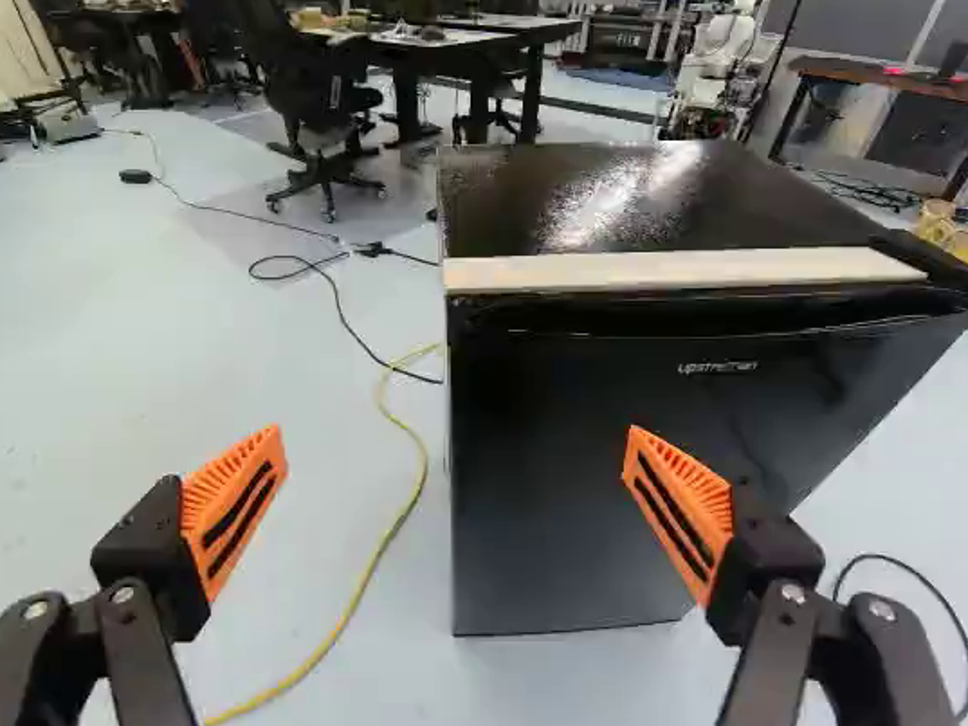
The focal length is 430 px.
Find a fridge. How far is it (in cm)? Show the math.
Position in the image: (554, 454)
Edges: (447, 391), (921, 376)
Size in pixels = sqrt((921 - 447)^2 + (391 - 376)^2) = 474 px
Real size: about 45.9 cm
Distance = focal length * real size / size in pixels = 430 * 45.9 / 474 = 41.6 cm
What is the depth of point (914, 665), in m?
0.086
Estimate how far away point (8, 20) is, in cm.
398.3
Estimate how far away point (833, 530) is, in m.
1.010
